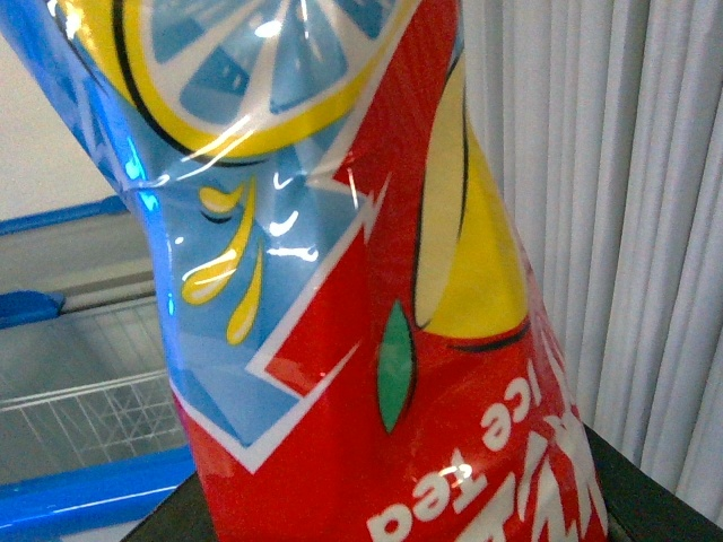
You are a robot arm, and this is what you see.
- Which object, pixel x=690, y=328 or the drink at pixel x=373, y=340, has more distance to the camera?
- pixel x=690, y=328
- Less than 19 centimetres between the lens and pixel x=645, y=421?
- no
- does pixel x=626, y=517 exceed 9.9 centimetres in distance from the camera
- no
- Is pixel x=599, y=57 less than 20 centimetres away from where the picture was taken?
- no
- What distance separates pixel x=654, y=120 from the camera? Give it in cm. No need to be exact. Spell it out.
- thirty-four centimetres
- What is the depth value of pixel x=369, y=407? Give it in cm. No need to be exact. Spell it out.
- six centimetres
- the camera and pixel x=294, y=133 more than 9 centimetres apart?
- no
